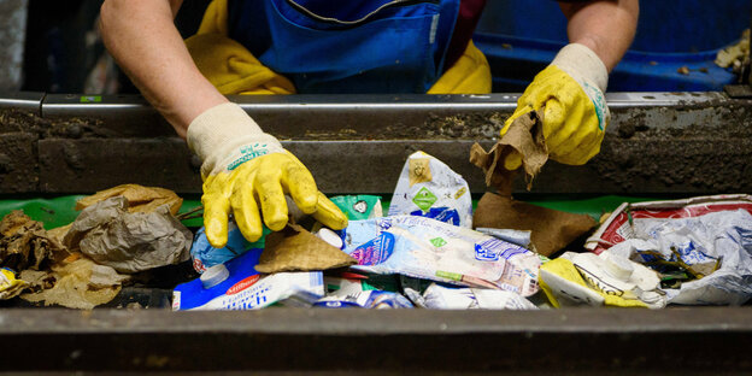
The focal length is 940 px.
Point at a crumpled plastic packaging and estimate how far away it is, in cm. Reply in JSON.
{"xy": [440, 254], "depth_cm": 111.2}
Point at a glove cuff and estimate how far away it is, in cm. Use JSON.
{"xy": [228, 139], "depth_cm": 114.4}
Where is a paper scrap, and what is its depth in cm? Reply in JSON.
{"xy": [129, 236], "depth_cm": 114.6}
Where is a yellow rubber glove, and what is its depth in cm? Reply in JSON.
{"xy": [251, 177], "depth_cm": 106.8}
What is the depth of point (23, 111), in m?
1.373
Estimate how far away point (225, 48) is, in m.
1.479
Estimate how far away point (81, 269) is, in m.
1.156
